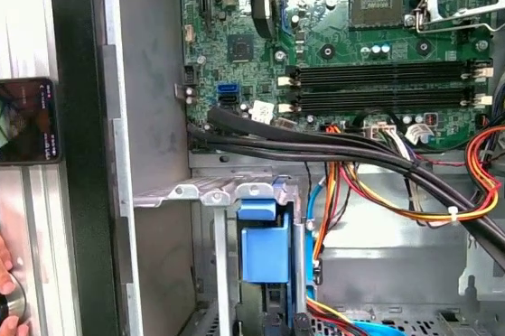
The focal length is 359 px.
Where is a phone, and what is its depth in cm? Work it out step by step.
Pixel: (16, 119)
Edge pixels: (16, 78), (18, 161)
Size in the image = sqrt((18 - 16)^2 + (161 - 78)^2) = 83 px
Actual size ≈ 7.7 cm
Distance from the camera = focal length * actual size / size in the image = 359 * 7.7 / 83 = 33.3 cm
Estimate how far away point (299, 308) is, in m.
0.18
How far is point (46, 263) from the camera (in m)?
0.36
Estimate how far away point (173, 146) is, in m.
0.29
